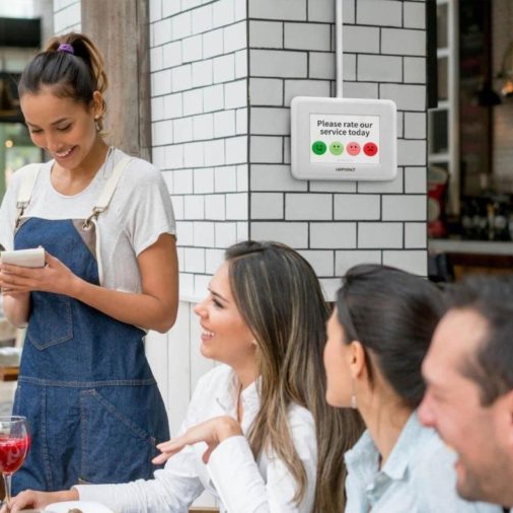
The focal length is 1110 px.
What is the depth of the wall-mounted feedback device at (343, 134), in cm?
373.2
